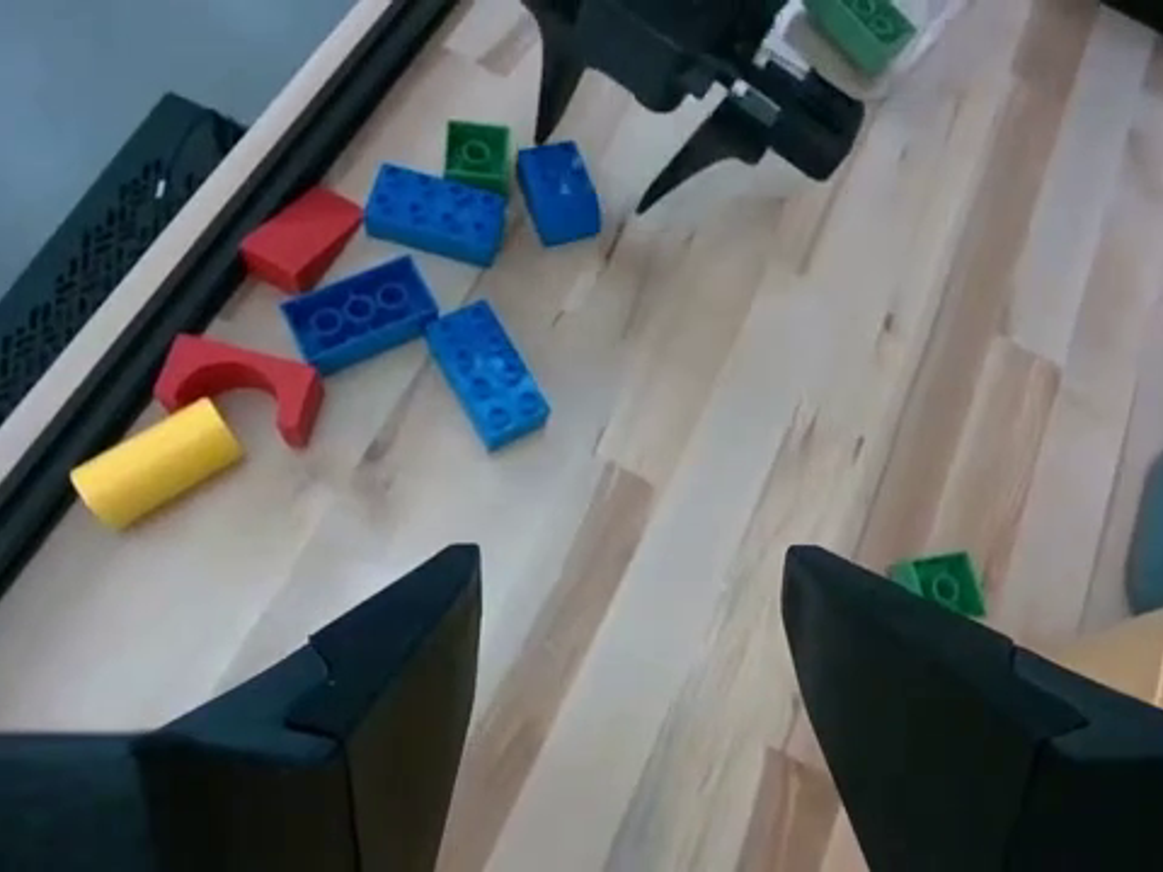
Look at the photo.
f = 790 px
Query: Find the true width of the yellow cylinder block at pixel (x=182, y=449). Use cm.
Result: 3.0 cm.
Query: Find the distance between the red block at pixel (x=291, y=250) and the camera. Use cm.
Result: 36.0 cm.
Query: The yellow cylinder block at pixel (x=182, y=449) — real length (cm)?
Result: 6.0 cm.
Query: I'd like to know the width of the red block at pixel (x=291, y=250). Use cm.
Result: 3.4 cm.
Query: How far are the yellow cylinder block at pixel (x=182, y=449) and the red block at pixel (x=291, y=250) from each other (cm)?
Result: 10.5 cm.
